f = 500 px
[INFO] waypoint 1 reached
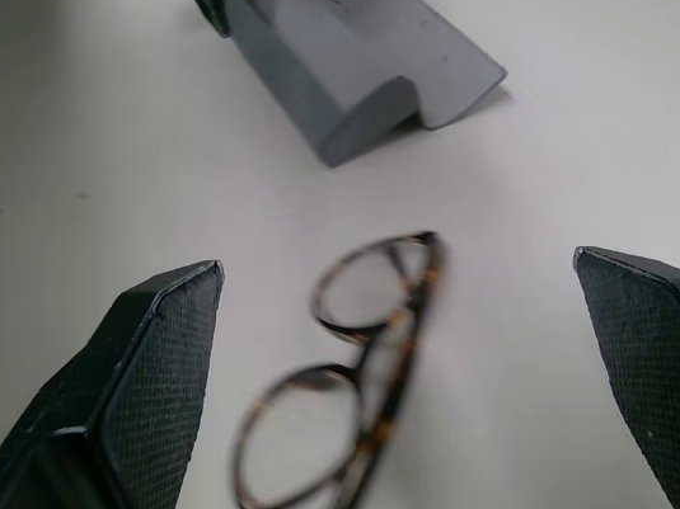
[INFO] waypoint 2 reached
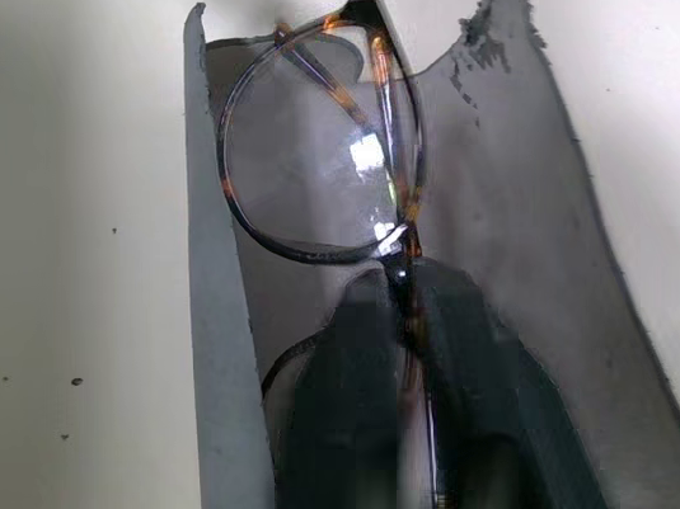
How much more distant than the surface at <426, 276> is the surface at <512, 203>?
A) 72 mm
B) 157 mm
A) 72 mm

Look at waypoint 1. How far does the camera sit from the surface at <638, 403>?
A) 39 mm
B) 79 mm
B) 79 mm

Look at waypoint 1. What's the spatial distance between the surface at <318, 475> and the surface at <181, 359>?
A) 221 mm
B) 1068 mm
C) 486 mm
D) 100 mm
D) 100 mm

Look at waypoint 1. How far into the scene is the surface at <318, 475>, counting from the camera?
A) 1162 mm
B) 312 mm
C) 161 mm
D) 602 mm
C) 161 mm

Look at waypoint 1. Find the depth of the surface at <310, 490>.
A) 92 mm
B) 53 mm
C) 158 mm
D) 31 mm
C) 158 mm

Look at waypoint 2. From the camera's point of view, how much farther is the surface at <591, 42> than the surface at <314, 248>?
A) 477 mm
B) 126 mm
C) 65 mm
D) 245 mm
C) 65 mm

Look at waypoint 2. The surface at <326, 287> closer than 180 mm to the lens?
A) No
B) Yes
B) Yes

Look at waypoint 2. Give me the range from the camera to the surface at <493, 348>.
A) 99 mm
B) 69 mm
B) 69 mm

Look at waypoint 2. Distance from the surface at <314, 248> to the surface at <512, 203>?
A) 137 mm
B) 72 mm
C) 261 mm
B) 72 mm

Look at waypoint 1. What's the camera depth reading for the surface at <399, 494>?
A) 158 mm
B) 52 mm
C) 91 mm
A) 158 mm

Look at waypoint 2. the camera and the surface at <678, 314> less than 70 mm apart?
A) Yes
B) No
B) No

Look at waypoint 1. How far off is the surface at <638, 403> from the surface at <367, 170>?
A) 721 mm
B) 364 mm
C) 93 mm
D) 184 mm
D) 184 mm

